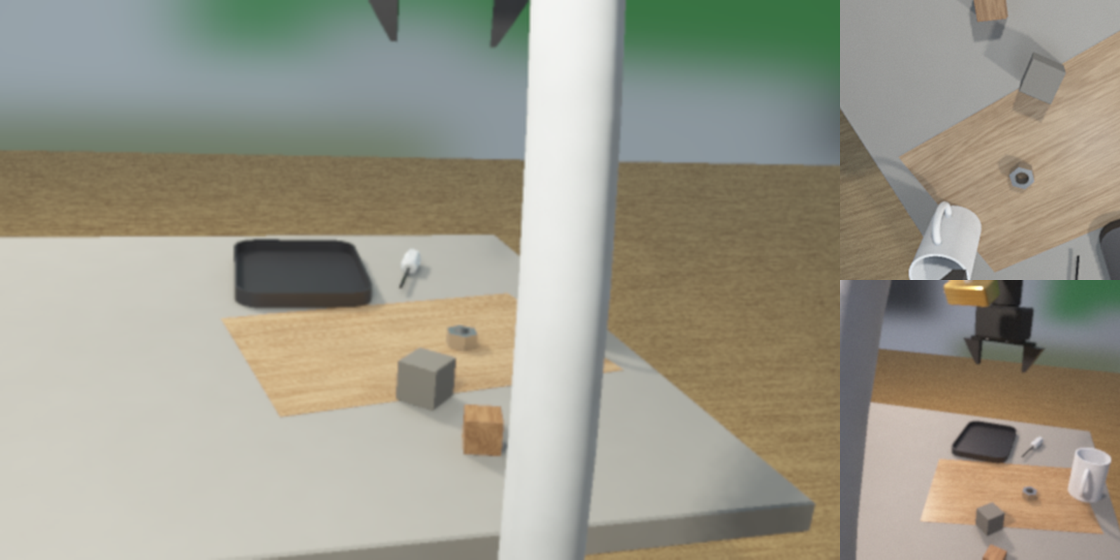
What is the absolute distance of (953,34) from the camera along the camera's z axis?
434 millimetres

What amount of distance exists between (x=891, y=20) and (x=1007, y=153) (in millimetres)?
224

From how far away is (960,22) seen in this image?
1.400 ft

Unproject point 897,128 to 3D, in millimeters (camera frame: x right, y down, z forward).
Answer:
(-113, -16, 501)

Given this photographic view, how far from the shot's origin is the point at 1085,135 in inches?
18.15

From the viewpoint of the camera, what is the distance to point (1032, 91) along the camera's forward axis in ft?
1.326

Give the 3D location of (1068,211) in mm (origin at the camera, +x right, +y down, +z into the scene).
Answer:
(136, 109, 516)

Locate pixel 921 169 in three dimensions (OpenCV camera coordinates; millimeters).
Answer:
(-85, 44, 523)

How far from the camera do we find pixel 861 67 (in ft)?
1.546

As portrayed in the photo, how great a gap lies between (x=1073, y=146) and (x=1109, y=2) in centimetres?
18.8

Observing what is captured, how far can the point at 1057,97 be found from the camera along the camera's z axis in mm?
445

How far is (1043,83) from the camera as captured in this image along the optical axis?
0.398m

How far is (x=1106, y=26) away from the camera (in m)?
0.400

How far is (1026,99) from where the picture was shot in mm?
453
